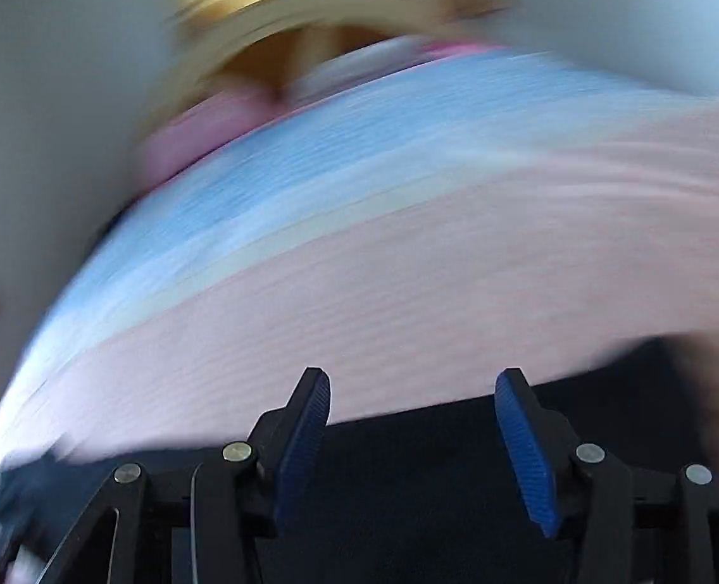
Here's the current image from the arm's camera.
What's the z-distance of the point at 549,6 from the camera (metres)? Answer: It's 1.344 metres away.
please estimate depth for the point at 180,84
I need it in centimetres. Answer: About 155.4 centimetres from the camera.
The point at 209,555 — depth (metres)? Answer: It's roughly 0.048 metres from the lens.
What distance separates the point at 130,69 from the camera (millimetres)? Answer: It's about 1504 millimetres away.
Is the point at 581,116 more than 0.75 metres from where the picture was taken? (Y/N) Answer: N
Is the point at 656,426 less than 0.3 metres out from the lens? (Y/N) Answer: Y
